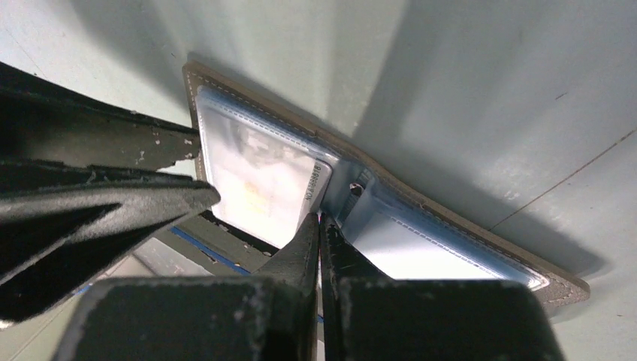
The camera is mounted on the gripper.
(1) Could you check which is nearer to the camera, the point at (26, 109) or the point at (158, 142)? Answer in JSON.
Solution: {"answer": "point at (26, 109)"}
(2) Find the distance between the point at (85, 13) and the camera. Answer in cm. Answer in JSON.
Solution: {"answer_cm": 13.2}
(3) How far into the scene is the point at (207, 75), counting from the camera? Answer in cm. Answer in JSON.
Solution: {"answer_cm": 11.8}
